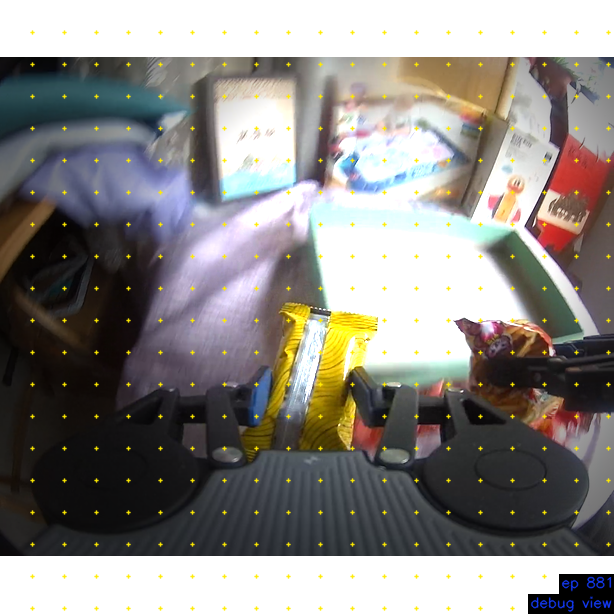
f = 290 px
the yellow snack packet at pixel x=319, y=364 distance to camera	0.14 m.
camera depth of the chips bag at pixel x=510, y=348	0.14 m.
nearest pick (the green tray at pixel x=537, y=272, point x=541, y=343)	Point x=541, y=343.
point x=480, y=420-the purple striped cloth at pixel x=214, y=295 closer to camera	Point x=480, y=420.
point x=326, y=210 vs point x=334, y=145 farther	Point x=334, y=145.
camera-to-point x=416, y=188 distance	0.52 m.
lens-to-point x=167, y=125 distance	0.25 m.
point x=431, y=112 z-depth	0.40 m.
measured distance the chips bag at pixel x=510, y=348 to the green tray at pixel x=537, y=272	0.35 m.
